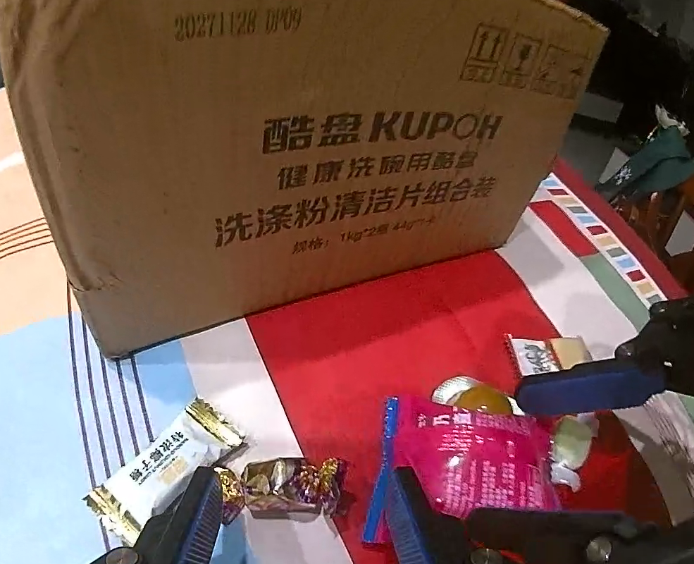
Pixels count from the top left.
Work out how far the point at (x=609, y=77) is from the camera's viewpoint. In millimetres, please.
about 2656 millimetres
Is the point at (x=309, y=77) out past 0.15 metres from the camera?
no
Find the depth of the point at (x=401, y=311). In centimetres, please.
about 20.6 centimetres
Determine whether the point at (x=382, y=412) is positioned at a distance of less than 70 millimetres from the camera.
no
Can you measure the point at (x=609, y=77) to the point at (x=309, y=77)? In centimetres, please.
about 364.8 centimetres
